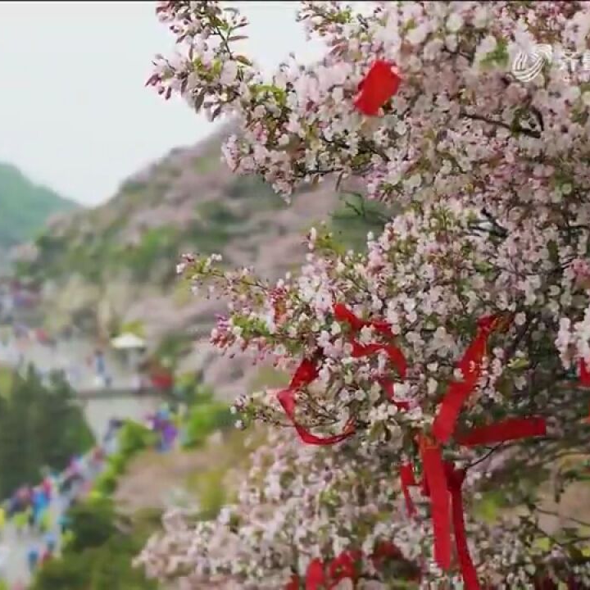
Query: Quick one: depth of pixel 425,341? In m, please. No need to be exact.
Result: 2.9 m.
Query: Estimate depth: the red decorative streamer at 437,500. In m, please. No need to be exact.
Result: 2.9 m.
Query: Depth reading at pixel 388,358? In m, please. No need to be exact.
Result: 2.9 m.
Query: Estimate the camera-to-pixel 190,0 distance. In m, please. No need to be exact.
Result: 2.8 m.
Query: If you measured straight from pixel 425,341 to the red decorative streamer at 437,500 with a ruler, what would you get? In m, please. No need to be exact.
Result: 0.3 m.
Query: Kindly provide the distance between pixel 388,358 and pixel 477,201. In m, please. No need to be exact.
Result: 0.3 m.
